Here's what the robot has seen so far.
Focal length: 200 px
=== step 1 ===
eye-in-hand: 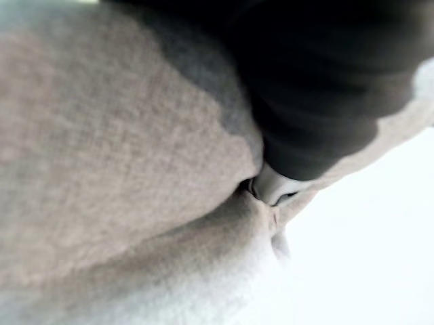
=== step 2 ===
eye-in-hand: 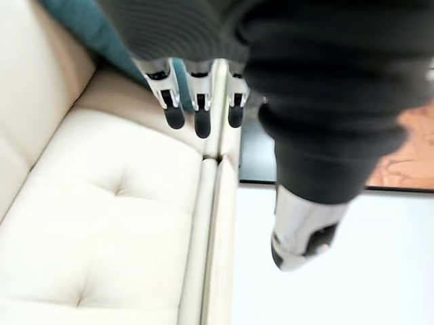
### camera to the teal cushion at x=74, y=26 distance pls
About 441 millimetres

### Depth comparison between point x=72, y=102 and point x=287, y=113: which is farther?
Point x=72, y=102

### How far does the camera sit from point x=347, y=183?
About 77 millimetres

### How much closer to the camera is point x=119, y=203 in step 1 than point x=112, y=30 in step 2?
401 millimetres

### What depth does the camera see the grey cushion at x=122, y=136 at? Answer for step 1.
About 52 millimetres

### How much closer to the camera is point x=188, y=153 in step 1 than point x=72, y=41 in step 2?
436 millimetres

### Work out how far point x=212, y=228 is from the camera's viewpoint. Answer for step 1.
About 76 millimetres

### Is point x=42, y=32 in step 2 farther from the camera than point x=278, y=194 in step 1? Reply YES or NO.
YES

